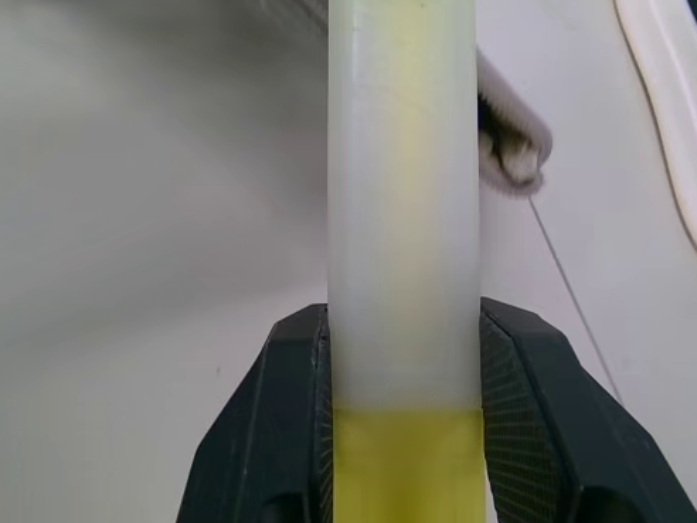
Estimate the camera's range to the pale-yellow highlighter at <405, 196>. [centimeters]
8.8 cm.

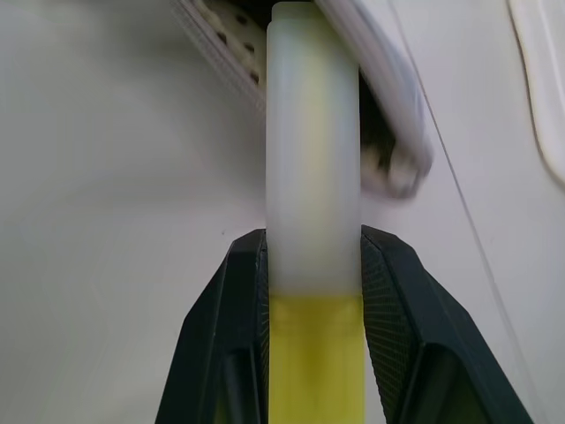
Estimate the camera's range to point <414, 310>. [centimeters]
6.1 cm.

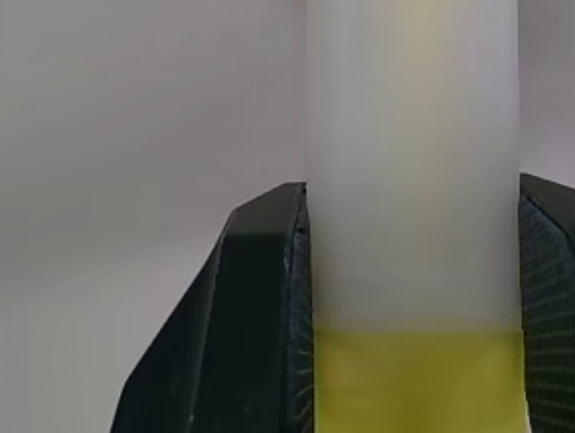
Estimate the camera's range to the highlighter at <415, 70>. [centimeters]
8.4 cm.

